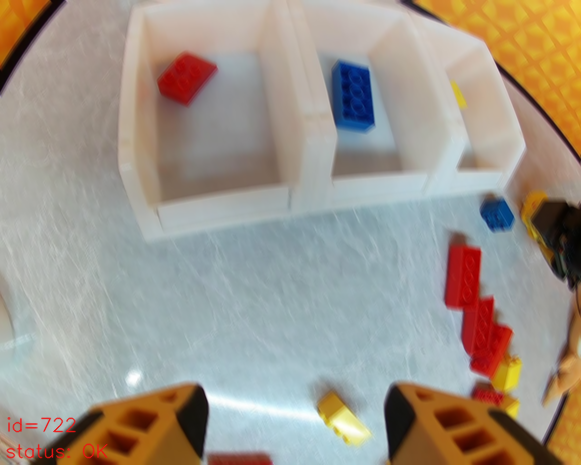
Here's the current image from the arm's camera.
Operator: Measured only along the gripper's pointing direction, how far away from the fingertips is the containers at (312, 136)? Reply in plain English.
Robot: The containers at (312, 136) lies ahead of the gripper tips, along the gripper axis, by 12.5 centimetres.
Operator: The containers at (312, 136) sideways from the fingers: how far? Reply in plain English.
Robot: The off-center distance of the containers at (312, 136) from the gripper centerline is 2.5 centimetres to the right.
